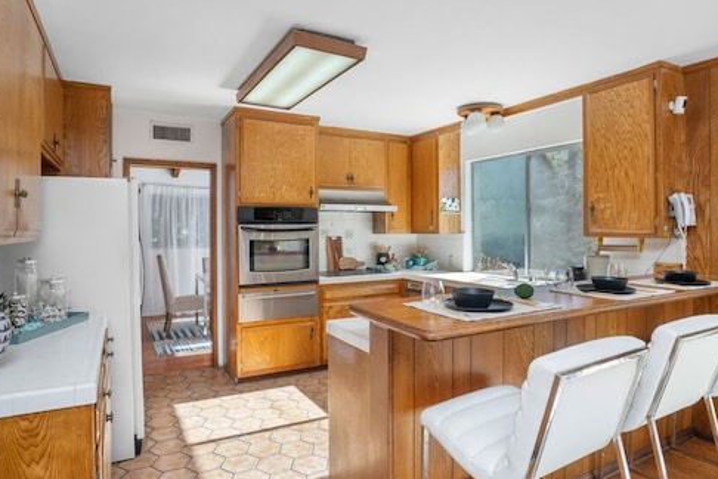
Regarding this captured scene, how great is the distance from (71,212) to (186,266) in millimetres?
4741

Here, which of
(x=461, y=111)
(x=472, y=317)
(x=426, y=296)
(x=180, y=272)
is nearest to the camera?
(x=472, y=317)

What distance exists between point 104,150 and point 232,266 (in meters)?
1.40

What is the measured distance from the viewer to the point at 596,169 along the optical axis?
118 inches

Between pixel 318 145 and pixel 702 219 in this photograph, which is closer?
pixel 702 219

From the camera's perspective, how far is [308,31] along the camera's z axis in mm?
2193

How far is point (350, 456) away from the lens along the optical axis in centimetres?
198

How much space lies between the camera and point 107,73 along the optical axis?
2.81 metres

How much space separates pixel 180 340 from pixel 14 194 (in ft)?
13.3

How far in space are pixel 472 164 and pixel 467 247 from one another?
895 mm

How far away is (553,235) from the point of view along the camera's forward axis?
12.7 feet

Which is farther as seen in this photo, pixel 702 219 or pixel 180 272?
pixel 180 272

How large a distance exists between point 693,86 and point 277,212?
3177 millimetres

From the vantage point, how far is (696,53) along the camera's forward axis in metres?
2.59

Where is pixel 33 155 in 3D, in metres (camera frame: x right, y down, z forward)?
(-1.46, -0.37, 1.91)

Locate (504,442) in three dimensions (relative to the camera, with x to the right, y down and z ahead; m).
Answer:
(0.47, 0.65, 1.40)

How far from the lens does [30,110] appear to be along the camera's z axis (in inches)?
72.5

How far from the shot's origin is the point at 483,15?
2.07 metres

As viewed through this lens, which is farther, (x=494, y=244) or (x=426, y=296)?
(x=494, y=244)

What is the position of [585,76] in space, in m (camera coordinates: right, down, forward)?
(1.53, -1.11, 2.91)

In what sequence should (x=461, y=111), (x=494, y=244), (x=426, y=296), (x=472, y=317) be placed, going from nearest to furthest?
(x=472, y=317) < (x=426, y=296) < (x=461, y=111) < (x=494, y=244)

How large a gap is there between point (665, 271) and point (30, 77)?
3541mm

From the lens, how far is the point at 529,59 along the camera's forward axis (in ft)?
8.65
